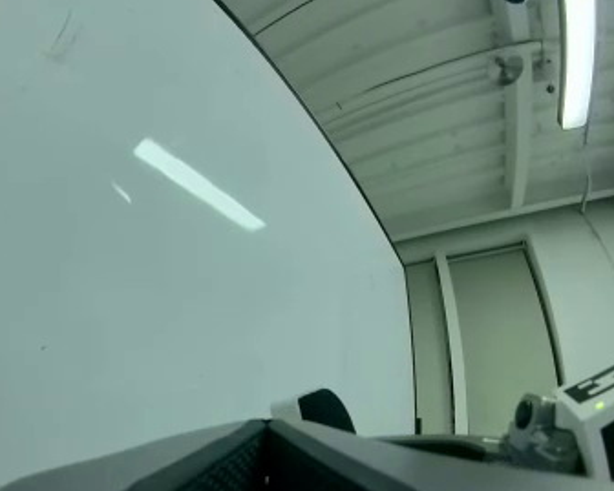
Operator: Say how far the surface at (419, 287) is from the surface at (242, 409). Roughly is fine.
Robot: Around 95in.
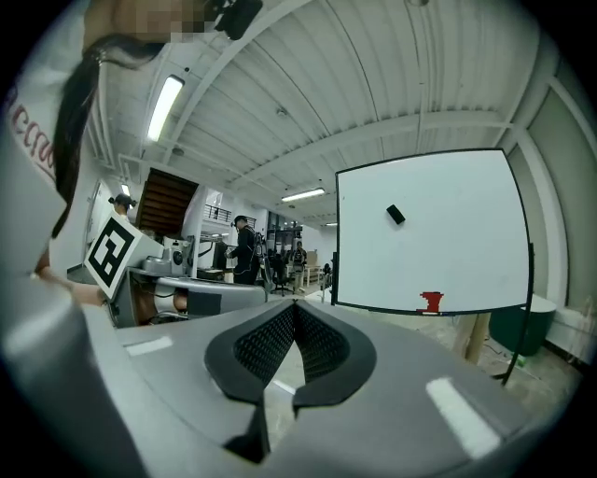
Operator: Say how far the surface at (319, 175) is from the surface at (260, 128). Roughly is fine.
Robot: Around 59in.
